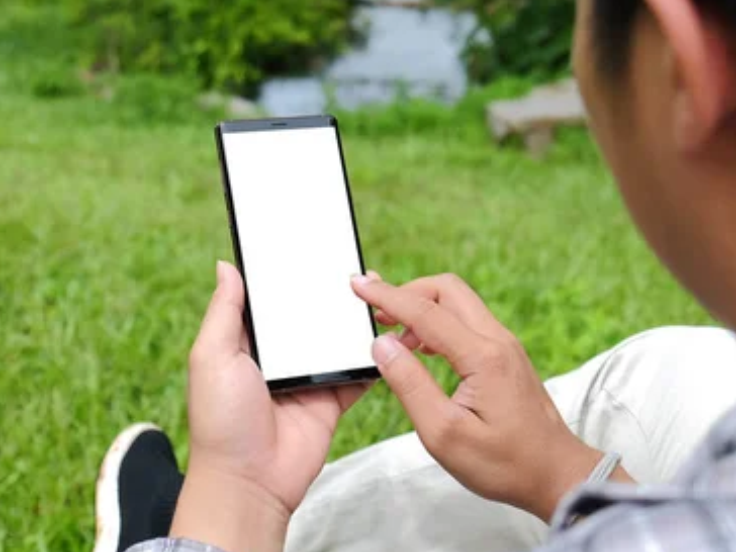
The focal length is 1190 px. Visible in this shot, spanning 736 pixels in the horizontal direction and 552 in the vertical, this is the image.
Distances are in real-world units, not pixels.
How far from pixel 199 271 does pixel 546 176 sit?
2.00 m

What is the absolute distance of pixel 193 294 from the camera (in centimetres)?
241

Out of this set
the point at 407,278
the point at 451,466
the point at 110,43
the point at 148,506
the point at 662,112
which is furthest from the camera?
the point at 110,43

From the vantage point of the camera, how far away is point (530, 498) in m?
0.95

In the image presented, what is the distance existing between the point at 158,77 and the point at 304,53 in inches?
40.8

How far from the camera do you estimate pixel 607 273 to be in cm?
280

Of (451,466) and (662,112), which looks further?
(451,466)

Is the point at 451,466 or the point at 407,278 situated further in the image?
the point at 407,278

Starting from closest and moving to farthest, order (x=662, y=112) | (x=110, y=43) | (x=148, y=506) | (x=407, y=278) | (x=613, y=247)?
(x=662, y=112), (x=148, y=506), (x=407, y=278), (x=613, y=247), (x=110, y=43)

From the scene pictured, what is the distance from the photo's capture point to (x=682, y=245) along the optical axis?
0.61 meters

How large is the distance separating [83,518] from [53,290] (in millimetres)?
852

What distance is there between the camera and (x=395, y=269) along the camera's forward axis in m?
2.65

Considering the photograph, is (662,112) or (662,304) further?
(662,304)

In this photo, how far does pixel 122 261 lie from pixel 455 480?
1608 millimetres

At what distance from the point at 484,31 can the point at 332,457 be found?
17.2 feet

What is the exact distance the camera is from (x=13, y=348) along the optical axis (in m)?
2.03

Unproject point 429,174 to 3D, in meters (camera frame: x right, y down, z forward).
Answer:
(0.20, -0.33, 3.94)

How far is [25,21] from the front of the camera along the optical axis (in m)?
6.60

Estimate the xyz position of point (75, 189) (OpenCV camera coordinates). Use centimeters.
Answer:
(-78, -23, 319)

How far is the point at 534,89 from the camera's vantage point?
18.3ft

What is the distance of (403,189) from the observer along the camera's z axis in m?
3.63

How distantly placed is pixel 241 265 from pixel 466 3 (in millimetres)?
5917

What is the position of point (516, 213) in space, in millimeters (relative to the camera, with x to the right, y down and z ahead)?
(428, -180, 3419)
